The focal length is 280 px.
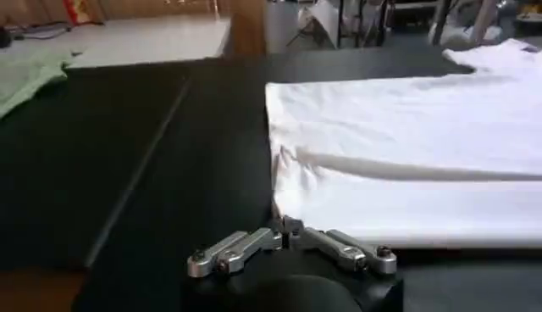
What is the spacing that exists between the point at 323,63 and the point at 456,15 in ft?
10.70

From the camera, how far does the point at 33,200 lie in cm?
30.3

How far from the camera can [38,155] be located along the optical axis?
14.68 inches

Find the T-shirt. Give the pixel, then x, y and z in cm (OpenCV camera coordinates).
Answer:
(406,162), at (15.0, 0.7, 30.3)

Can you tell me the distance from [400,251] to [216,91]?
0.39 meters

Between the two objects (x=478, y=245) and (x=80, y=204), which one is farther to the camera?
(x=80, y=204)

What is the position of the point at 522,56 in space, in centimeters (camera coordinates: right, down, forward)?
(47.8, -18.8, 52.5)

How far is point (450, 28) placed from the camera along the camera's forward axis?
104.08 inches

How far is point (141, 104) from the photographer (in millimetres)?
475

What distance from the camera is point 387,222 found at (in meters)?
0.23

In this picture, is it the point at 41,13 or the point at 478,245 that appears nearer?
the point at 478,245

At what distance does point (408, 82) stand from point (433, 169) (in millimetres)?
214

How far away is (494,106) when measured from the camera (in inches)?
15.37

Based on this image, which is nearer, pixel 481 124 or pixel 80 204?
pixel 80 204

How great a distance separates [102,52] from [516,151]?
2.940 feet

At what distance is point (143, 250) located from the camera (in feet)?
0.80

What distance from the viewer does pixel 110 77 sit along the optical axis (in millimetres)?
590

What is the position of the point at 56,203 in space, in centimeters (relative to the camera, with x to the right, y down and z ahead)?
(-22.7, 5.1, 29.6)
